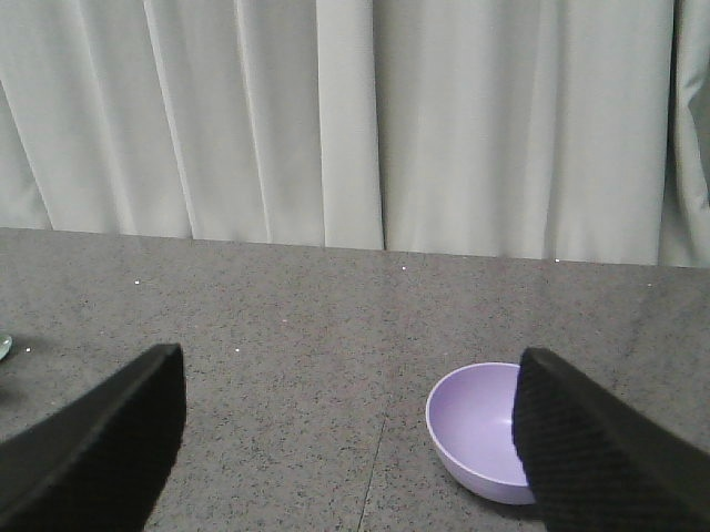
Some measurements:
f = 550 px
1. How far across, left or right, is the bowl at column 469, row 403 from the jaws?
Centering the tool tip on the bowl at column 469, row 403 calls for a sideways translation of 4.3 inches to the right.
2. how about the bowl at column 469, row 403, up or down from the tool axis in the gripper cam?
For the jaws to point directly at the bowl at column 469, row 403, the camera frame direction is down.
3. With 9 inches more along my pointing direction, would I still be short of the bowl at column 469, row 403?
Yes.
